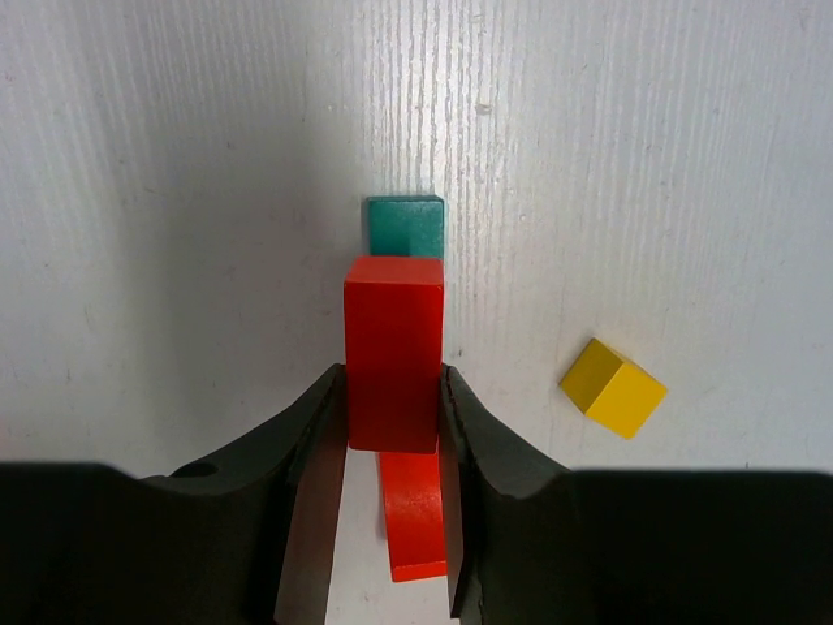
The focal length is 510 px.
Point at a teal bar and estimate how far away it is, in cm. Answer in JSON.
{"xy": [405, 225], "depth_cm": 17.2}
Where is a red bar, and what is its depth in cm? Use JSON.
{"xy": [417, 527], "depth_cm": 20.9}
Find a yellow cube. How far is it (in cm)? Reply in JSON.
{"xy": [612, 386], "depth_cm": 18.9}
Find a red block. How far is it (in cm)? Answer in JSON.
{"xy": [393, 341], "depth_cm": 13.1}
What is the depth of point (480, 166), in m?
0.179
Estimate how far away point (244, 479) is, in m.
0.069
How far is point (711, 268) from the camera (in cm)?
20.4
